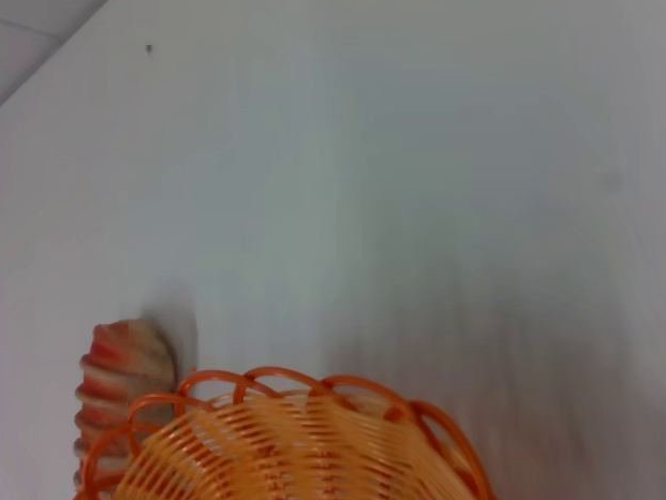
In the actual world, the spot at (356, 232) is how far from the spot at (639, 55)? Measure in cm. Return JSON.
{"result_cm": 12.9}
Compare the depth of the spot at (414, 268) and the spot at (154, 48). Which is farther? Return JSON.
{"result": "spot at (154, 48)"}
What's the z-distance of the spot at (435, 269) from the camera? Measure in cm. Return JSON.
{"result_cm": 25.5}
